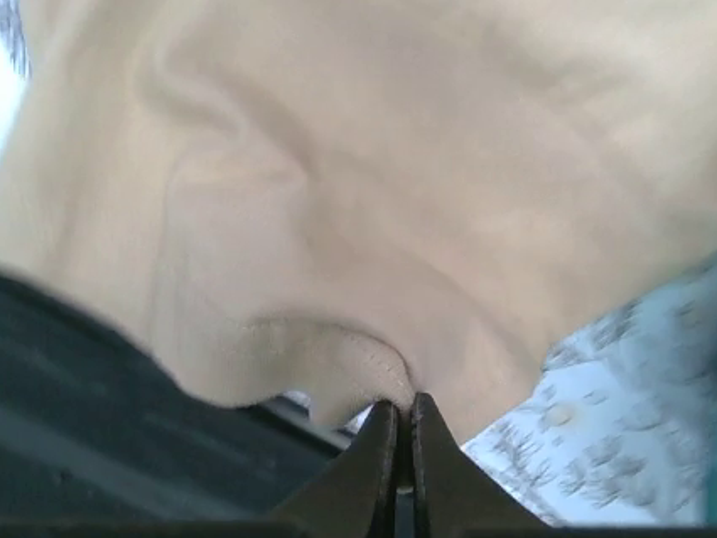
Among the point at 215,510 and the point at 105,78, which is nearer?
the point at 105,78

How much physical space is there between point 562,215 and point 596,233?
0.037ft

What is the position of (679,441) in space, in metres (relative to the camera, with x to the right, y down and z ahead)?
(0.114, 0.061, 0.224)

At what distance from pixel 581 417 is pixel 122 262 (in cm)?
15.8

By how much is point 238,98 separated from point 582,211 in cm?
10.1

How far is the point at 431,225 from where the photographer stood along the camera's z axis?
0.637 ft

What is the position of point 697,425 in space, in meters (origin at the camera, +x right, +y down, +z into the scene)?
(0.120, 0.055, 0.221)

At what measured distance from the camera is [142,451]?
24.3 centimetres

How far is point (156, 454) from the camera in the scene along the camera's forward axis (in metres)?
0.243

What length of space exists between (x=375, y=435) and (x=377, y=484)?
23 mm

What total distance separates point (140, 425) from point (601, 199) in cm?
17.4

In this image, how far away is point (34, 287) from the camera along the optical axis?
0.222m

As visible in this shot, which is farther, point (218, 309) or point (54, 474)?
point (54, 474)

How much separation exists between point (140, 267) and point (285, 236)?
1.89 inches

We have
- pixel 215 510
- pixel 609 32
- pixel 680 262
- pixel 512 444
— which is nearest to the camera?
pixel 609 32

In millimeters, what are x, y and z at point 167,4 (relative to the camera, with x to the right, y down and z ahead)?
(-49, -68, 182)

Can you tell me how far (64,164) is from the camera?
194mm

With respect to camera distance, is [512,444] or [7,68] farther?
[512,444]

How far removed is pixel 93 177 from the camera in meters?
0.196

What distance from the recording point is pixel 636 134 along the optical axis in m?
0.181

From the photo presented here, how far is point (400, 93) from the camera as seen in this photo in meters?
0.187

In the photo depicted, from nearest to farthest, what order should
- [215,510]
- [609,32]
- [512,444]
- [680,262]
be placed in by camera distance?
[609,32], [680,262], [512,444], [215,510]

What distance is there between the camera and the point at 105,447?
0.243 metres
